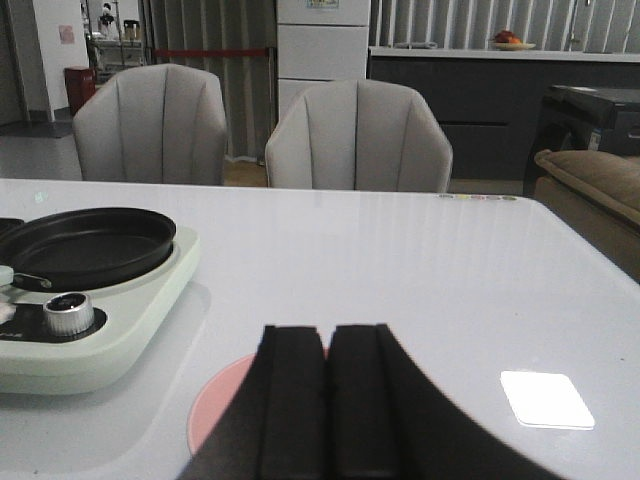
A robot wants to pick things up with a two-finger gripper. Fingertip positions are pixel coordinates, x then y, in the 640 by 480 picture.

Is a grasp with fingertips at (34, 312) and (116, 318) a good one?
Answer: Yes

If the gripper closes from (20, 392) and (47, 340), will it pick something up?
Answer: No

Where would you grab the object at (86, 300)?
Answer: [[29, 329], [108, 312]]

